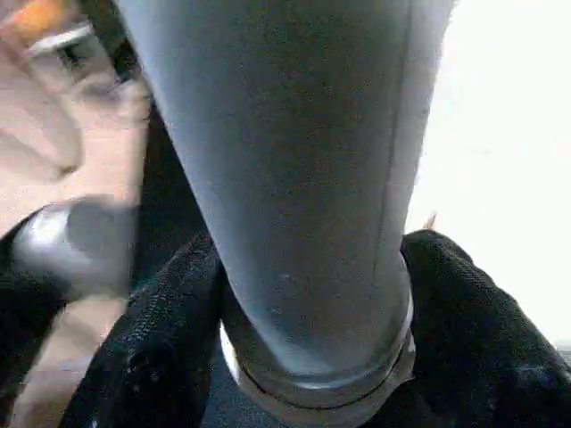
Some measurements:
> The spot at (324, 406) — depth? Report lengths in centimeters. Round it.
About 10 centimeters.
